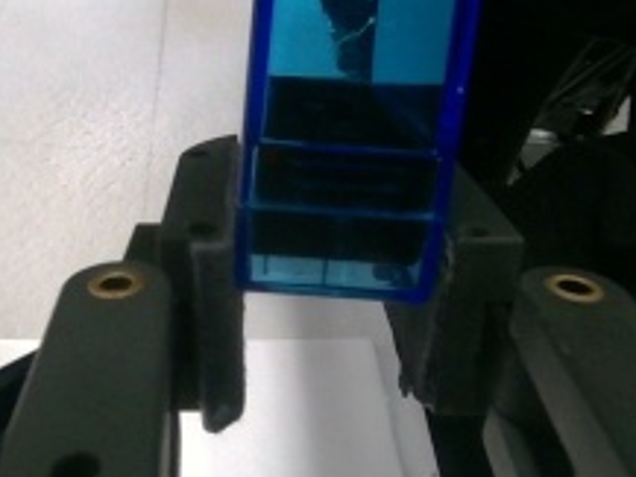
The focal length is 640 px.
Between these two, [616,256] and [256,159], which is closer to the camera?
[256,159]

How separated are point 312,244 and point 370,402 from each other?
157mm

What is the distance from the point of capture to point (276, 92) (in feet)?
0.29

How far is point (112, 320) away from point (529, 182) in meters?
0.34

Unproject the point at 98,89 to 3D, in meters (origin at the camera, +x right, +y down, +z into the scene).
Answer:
(-0.114, -0.077, 0.322)

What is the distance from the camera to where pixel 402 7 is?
8.6 centimetres

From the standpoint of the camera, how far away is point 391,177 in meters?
0.09

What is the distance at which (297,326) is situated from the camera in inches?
9.94

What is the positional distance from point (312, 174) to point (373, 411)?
0.532 ft

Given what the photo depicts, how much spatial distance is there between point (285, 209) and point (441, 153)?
0.02 meters

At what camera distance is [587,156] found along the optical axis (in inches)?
14.55

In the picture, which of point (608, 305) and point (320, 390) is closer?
point (608, 305)

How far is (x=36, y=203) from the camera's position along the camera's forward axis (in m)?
0.26

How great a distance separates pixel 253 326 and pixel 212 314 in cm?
16.4

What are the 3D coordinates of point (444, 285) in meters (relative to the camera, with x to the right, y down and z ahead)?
(0.017, 0.007, 0.090)

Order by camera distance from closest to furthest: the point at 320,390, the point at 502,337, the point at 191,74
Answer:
the point at 502,337 < the point at 320,390 < the point at 191,74

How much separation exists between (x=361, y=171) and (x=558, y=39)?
366 mm

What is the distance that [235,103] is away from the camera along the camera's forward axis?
1.114 feet

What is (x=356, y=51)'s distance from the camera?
0.288 ft

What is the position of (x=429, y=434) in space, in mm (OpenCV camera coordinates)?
(40, 72, 236)

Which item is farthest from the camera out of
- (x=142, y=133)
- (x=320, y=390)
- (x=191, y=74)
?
(x=191, y=74)

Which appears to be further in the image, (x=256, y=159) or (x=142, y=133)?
(x=142, y=133)

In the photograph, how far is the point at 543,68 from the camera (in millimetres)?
431
